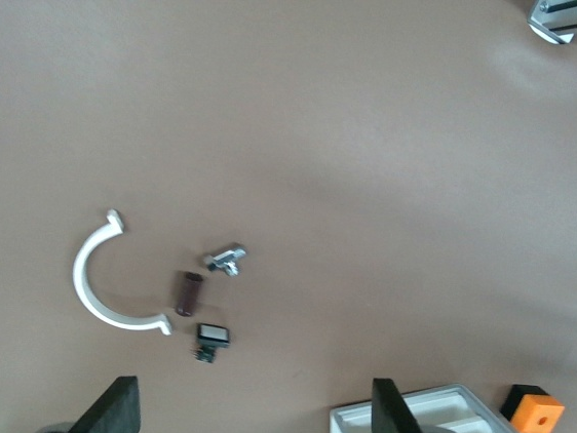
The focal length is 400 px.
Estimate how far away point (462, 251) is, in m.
0.691
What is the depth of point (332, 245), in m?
0.631
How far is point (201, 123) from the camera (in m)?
0.525
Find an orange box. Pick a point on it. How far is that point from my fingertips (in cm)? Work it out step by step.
Where the fingertips would meet: pixel (255, 401), depth ≈ 16.4 cm
Orange box: pixel (538, 412), depth ≈ 79.8 cm
Ahead = object depth - fingertip depth = 79.8 - 16.4 = 63.4 cm
Right of the fingertips ≈ 53.3 cm
Down from the fingertips ≈ 26.7 cm
Distance = sqrt(ahead^2 + right^2 + down^2) = sqrt(63.4^2 + 53.3^2 + 26.7^2) = 87.0 cm
